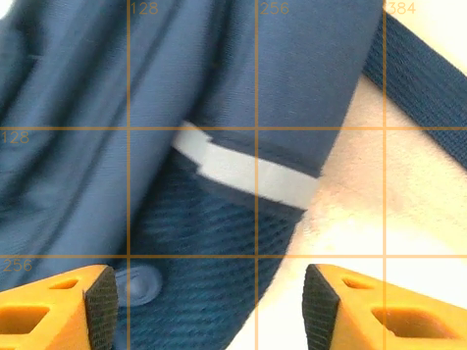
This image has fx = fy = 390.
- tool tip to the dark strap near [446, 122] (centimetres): 11.4
